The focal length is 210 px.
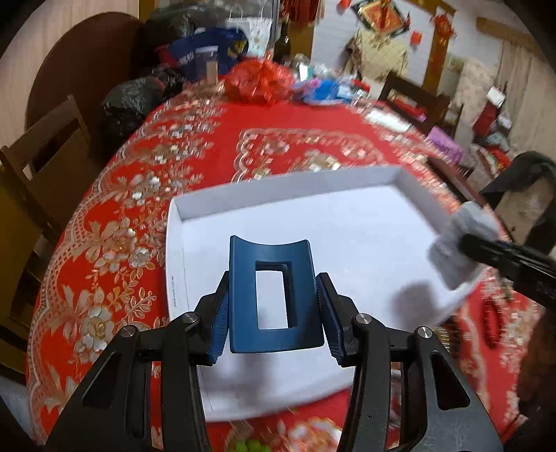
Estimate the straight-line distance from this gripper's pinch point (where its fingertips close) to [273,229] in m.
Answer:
0.10

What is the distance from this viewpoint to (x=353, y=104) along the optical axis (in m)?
0.63

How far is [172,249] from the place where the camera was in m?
0.18

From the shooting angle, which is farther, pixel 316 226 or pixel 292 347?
pixel 316 226

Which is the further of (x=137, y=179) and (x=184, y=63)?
(x=184, y=63)

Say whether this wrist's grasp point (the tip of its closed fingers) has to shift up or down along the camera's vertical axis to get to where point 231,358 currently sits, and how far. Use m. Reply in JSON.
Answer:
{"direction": "down", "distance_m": 0.067}

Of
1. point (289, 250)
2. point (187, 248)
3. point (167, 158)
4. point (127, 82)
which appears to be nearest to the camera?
point (289, 250)

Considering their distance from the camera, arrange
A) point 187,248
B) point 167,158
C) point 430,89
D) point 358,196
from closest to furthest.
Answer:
point 187,248, point 358,196, point 167,158, point 430,89

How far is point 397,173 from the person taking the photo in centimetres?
29.6

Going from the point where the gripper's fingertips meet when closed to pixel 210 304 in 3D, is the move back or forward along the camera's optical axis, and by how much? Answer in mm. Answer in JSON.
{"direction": "back", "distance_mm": 46}

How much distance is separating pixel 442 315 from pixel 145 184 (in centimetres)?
41.3

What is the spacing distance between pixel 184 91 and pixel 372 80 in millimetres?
2584

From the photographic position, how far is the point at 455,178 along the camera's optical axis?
32.9 cm

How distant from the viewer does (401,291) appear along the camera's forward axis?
0.18 meters

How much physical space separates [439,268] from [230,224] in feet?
0.71

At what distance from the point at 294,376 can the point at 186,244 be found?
164mm

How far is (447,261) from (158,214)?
0.32 meters

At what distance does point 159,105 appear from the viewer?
0.66 m

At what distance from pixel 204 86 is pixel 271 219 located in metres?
0.62

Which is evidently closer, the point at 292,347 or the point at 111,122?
the point at 292,347

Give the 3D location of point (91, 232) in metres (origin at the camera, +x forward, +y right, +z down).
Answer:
(0.212, -0.248, 0.007)

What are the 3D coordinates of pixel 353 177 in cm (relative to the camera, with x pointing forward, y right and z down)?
(27.6, 10.8, -6.9)

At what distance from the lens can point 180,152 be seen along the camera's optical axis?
0.34 metres

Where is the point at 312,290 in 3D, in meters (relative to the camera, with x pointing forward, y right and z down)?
(0.108, 0.020, 0.033)

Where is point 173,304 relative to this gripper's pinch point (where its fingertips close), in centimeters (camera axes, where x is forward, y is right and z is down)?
(1.0, -7.6, 2.2)

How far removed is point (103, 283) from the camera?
0.17 m

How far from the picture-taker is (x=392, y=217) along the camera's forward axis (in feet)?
0.84
